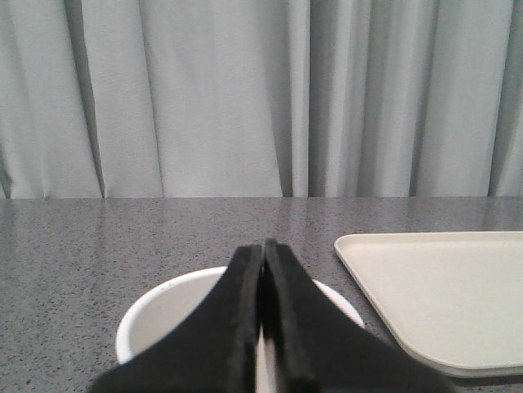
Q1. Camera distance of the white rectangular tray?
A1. 13.4 inches

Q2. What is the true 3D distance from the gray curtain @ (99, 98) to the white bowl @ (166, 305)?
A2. 18.2 inches

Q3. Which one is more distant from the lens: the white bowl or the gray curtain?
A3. The gray curtain

